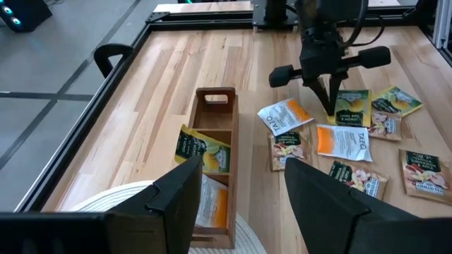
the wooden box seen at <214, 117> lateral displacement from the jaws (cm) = left 3.6
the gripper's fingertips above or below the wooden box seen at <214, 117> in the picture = below
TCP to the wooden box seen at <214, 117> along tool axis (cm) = 31.7
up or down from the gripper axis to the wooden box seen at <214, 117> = down
